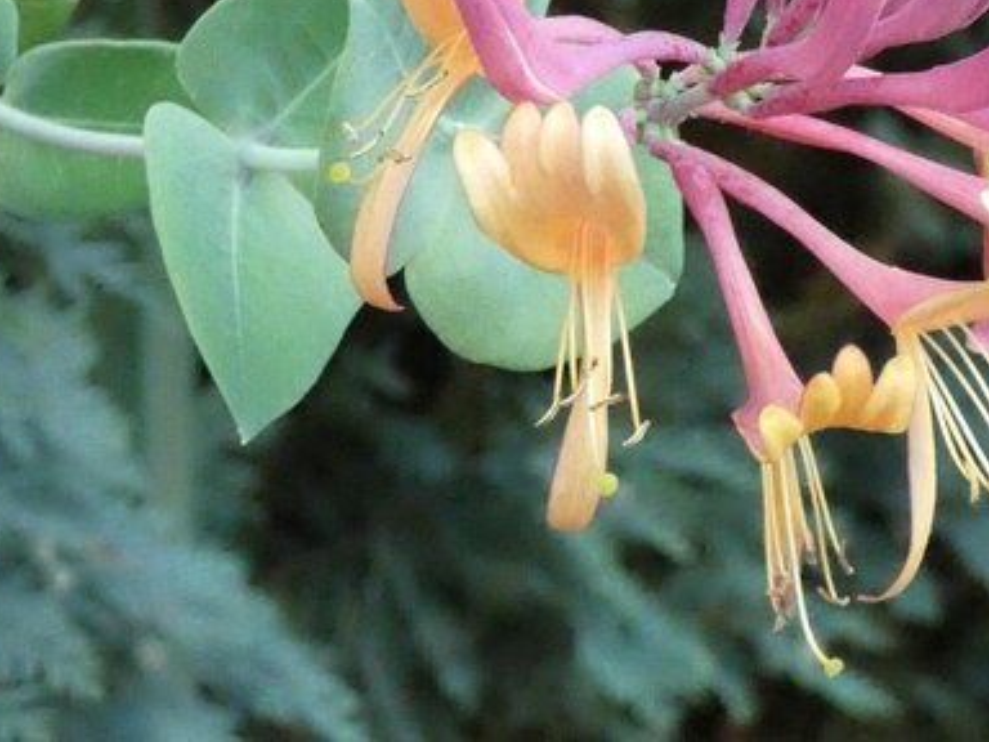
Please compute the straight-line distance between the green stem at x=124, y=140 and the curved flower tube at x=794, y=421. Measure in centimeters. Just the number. 10
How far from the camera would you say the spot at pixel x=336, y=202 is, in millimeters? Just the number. 315
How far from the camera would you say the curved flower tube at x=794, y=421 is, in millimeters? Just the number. 276
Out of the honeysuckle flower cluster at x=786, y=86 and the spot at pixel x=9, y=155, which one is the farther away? spot at pixel x=9, y=155
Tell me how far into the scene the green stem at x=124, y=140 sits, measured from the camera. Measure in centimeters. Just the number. 33
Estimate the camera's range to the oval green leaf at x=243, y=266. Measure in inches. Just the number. 13
